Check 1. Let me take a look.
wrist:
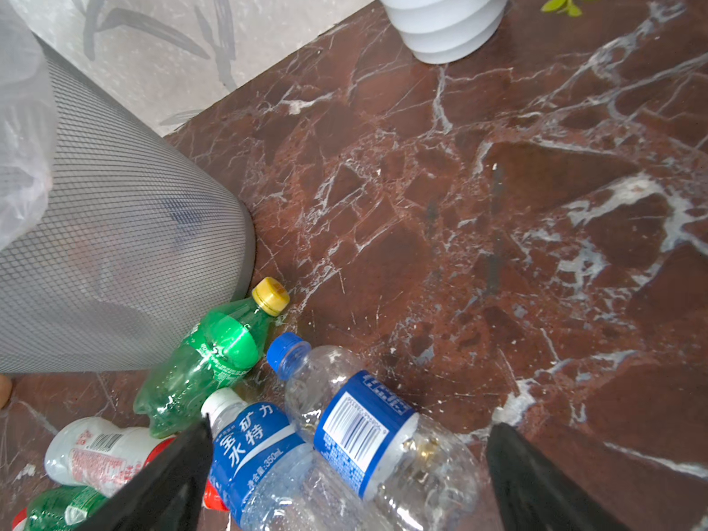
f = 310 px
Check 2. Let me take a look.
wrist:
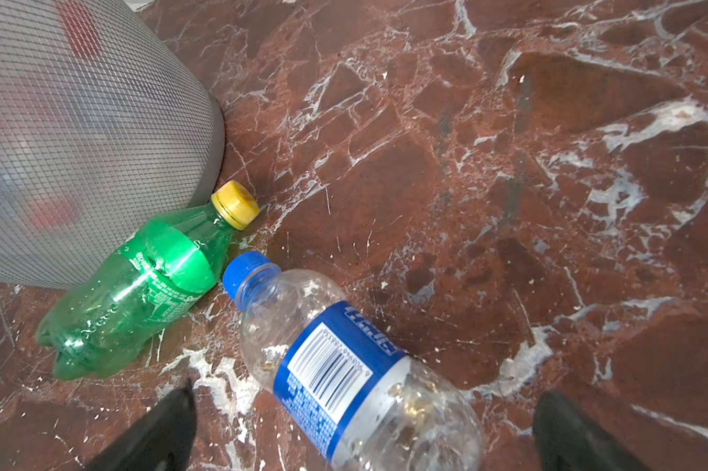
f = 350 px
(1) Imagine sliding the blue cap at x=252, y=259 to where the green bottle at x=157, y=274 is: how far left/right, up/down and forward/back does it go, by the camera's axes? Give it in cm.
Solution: left: 6.2cm, then down: 1.0cm, then forward: 0.9cm
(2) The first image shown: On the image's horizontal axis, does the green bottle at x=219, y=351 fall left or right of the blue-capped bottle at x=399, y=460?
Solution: left
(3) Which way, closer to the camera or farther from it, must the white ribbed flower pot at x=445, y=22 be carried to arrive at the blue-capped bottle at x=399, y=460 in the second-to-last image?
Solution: closer
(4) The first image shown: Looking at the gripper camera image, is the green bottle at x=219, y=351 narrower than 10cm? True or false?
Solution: true
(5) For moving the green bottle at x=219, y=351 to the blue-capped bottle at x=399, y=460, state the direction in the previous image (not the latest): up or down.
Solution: down
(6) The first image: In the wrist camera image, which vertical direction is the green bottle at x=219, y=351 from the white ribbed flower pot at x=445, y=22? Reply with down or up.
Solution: down
